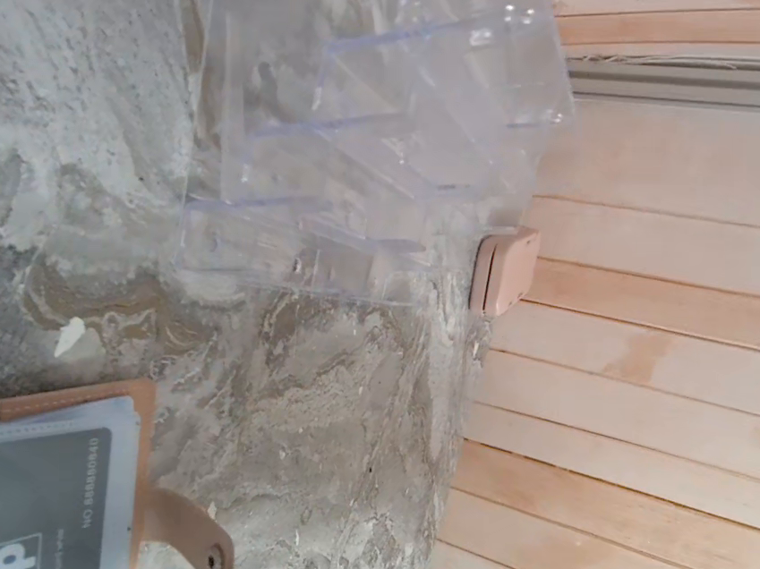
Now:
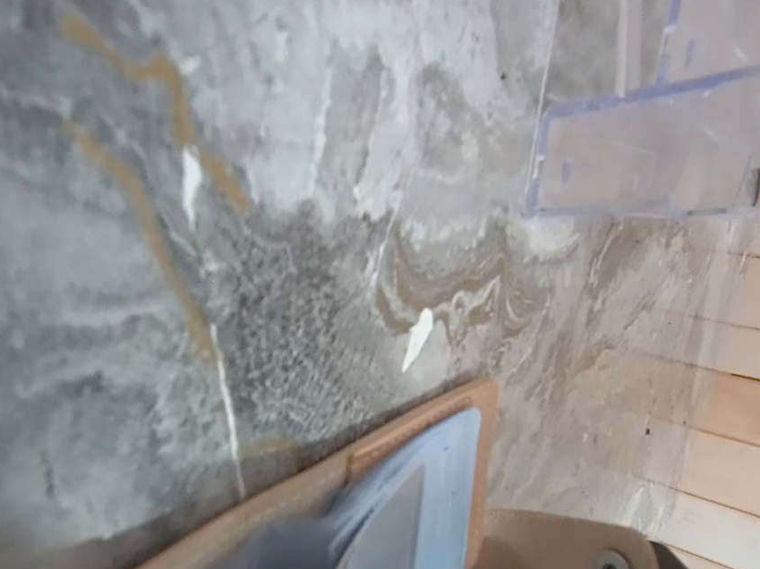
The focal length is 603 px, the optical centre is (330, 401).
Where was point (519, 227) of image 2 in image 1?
[172, 278]
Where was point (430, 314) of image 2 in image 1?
[80, 321]
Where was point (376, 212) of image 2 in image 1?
[21, 246]
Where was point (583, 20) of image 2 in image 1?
[223, 152]
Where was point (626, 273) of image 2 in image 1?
[310, 332]
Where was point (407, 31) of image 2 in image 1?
[44, 143]
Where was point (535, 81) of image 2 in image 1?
[176, 185]
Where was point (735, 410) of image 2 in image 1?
[483, 474]
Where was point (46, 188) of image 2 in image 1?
out of view
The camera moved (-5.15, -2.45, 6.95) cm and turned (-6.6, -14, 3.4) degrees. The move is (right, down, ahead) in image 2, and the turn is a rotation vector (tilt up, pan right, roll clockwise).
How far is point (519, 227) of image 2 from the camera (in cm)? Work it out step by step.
In image 1: (172, 278)
Lens distortion: small, but non-square pixels can throw off triangulation
Depth by eye ≈ 14.4 cm
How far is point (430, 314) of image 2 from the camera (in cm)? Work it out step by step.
In image 1: (80, 321)
Lens distortion: small
With the camera's turn undone = (80, 321) rotated by (6.6, 14, -3.4) degrees = (231, 267)
Parallax in x = 231 - 430 = -199 px
Pixels from centre = 231 - 330 = -99 px
Depth = (focal length * move right - pixels from centre * move ahead) / parallax = (603 * (-5.15) - (-99) * 6.95) / (-199) = (-3105.45 - (-688.05)) / (-199) = -2417.4 / (-199) = 12.1 cm
